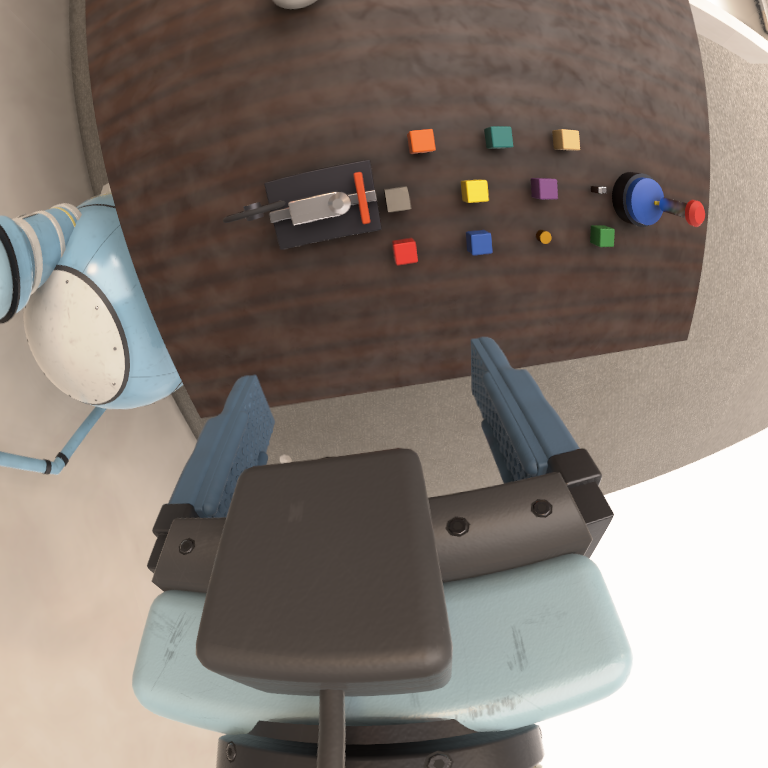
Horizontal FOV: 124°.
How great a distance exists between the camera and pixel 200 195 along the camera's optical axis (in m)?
0.384

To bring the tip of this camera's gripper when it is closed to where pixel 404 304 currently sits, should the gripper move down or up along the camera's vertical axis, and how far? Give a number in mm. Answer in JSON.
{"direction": "up", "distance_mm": 112}

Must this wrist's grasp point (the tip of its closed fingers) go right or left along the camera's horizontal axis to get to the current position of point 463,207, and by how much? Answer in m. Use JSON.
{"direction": "right", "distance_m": 0.113}

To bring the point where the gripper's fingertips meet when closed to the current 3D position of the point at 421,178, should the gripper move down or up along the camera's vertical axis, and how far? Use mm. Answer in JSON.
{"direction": "up", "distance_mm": 260}

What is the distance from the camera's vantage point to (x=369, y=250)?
1.470 ft

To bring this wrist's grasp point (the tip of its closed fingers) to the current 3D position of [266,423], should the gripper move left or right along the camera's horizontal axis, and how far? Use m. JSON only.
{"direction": "left", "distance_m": 0.045}

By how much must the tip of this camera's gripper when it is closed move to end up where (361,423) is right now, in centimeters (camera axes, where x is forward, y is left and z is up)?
(141.8, 9.2, -17.7)

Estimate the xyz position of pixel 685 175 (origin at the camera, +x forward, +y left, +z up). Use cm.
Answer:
(36.7, -50.5, 34.9)

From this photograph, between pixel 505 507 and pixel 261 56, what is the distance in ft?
1.694

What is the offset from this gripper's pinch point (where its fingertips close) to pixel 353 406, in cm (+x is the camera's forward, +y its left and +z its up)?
(136.4, 12.3, -9.7)

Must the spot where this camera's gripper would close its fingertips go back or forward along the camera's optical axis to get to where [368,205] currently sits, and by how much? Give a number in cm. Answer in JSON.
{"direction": "forward", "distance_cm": 23.0}

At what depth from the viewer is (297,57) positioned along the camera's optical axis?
11.63 inches

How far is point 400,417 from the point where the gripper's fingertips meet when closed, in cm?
142.1

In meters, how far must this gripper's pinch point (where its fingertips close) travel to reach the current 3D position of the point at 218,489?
0.081

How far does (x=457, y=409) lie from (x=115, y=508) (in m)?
1.448

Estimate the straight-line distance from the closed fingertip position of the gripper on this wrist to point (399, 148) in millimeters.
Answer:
364

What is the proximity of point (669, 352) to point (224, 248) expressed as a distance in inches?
79.10

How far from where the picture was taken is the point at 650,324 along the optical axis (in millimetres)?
524

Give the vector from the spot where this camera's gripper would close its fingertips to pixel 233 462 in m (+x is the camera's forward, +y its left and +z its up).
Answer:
(-0.042, 0.045, -0.028)

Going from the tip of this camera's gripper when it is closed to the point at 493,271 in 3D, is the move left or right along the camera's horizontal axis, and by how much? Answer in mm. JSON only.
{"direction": "right", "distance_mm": 163}
